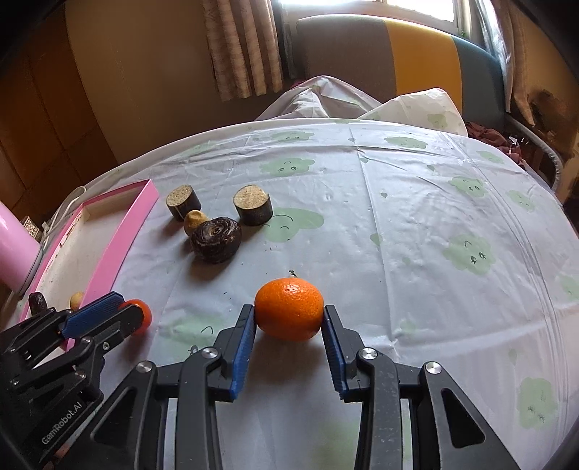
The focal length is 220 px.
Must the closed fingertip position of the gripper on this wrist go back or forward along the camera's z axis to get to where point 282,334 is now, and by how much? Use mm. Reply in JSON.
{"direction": "back", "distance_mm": 18}

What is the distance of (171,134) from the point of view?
3.695 feet

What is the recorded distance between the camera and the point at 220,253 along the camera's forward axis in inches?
6.71

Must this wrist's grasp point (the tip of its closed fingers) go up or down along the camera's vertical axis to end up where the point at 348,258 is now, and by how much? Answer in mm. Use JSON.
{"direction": "up", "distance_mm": 32}

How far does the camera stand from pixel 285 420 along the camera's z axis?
0.10 m

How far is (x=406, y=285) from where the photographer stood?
0.470 feet

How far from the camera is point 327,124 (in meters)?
0.34

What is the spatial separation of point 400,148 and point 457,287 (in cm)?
22.3

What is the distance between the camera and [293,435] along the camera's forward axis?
9.2 centimetres

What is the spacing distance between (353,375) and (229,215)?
0.19m

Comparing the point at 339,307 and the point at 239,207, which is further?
the point at 239,207

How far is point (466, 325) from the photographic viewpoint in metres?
0.11

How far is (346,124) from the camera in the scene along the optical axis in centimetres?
33.5

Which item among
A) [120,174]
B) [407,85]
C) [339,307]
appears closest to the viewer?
[339,307]

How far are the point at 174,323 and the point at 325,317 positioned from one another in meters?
0.11

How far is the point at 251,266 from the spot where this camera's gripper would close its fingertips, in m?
0.06

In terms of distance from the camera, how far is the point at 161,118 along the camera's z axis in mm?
1033

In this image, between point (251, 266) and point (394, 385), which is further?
point (251, 266)

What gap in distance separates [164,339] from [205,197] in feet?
0.56

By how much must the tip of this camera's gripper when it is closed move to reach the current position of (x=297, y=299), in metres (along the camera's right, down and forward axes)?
(0.004, -0.013, -0.019)

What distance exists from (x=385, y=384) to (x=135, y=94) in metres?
1.65

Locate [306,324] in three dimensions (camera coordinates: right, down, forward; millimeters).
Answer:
(10, 36, 108)

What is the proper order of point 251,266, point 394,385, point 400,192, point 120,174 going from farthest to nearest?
1. point 120,174
2. point 400,192
3. point 251,266
4. point 394,385

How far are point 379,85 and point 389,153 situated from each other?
2.454 feet

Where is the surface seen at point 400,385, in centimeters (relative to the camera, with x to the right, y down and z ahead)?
(4.2, 4.9, 6.4)

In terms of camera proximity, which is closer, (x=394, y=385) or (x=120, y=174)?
(x=394, y=385)

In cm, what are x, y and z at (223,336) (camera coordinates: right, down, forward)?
(-2.9, 3.7, 9.1)
